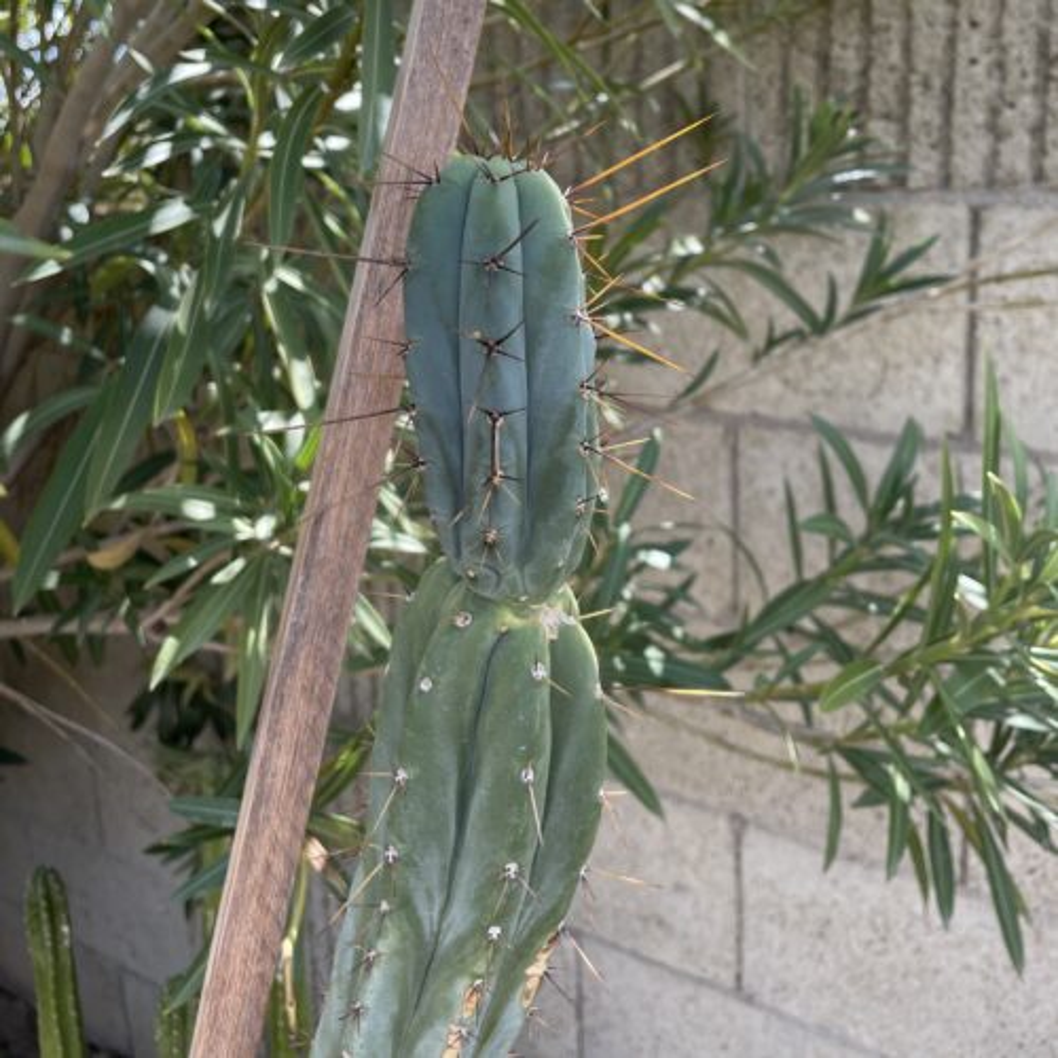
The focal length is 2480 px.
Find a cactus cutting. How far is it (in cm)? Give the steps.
Location: (502, 373)
Edges: (485, 161), (519, 597)
Apparent size = √((519 − 485)² + (597 − 161)²) = 437 px
True size ≈ 20.7 cm
Distance = focal length × true size ÷ apparent size = 2480 × 20.7 ÷ 437 = 117.5 cm
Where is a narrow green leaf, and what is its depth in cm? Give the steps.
Location: (991, 466)
Edges: (989, 595), (991, 362)
Apparent size = √((991 − 989)² + (595 − 362)²) = 233 px
True size ≈ 14.9 cm
Distance = focal length × true size ÷ apparent size = 2480 × 14.9 ÷ 233 = 158.6 cm
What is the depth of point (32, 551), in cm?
168.0
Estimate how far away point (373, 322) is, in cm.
123.6
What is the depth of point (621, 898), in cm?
235.4
